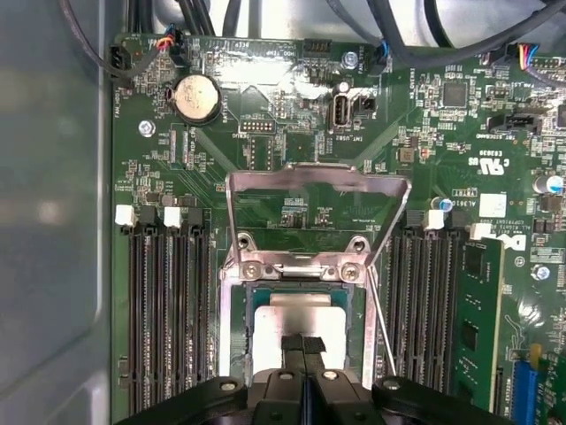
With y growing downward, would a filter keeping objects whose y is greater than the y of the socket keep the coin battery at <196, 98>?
No
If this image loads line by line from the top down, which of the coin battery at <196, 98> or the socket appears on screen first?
The coin battery
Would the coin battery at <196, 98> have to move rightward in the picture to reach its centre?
Yes
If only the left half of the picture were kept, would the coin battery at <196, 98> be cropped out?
No
